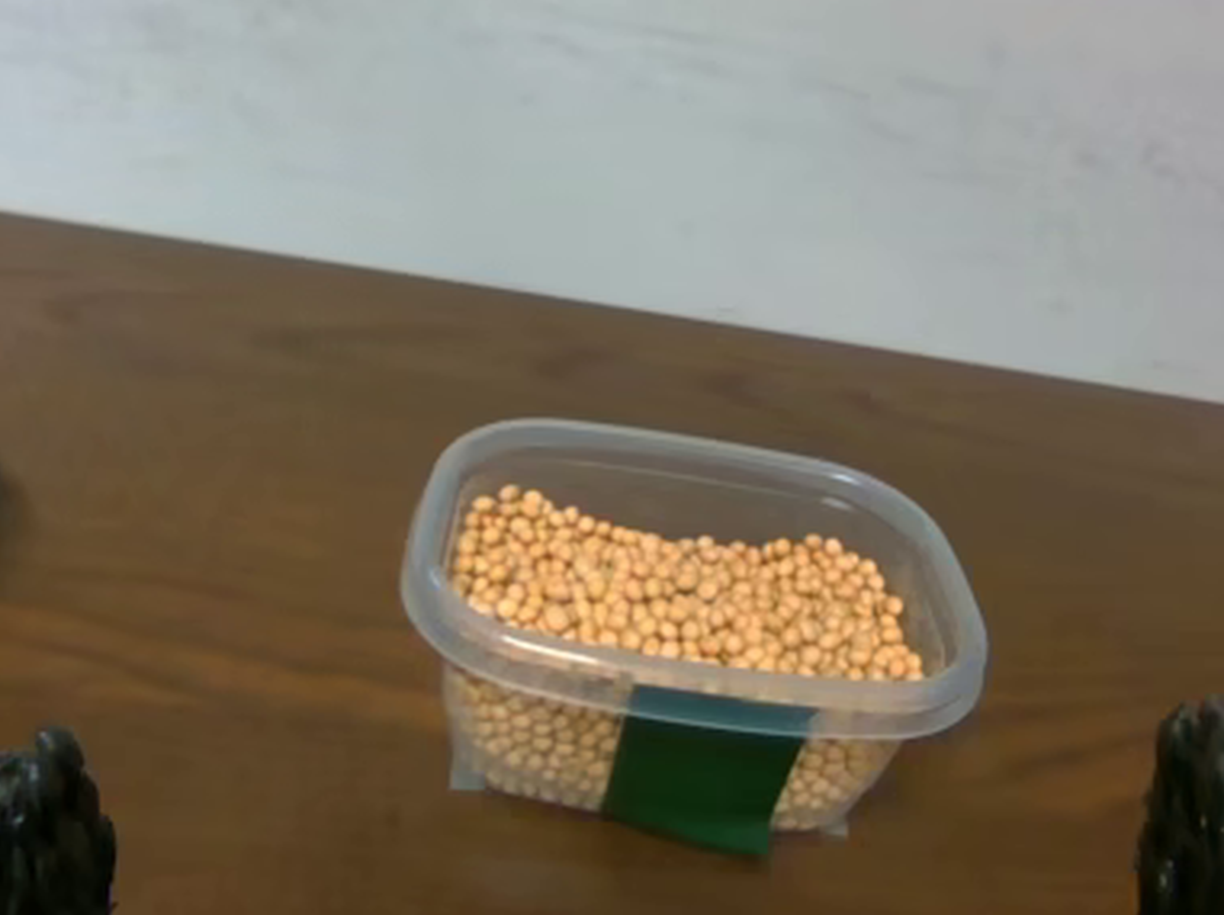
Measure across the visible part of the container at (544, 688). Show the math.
Actual span: about 15.1 cm
Edges: (403, 584), (982, 689)
Apparent span = sqrt((982 - 403)^2 + (689 - 584)^2) = 588 px
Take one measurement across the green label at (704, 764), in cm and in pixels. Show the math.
Actual span: about 4.6 cm
Edges: (622, 742), (783, 785)
Apparent span = sqrt((783 - 622)^2 + (785 - 742)^2) = 167 px
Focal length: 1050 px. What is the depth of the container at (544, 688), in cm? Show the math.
Distance = focal length * actual span / apparent span = 1050 * 15.1 / 588 = 27.0 cm
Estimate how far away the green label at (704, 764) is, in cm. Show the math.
Distance = focal length * actual span / apparent span = 1050 * 4.6 / 167 = 28.9 cm
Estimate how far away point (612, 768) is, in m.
0.279
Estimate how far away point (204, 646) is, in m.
0.335
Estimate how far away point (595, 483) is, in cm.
34.0
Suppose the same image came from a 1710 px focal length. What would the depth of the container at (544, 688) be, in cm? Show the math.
Distance = focal length * actual span / apparent span = 1710 * 15.1 / 588 = 43.9 cm
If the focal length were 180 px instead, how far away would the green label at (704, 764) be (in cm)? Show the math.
Distance = focal length * actual span / apparent span = 180 * 4.6 / 167 = 5.0 cm
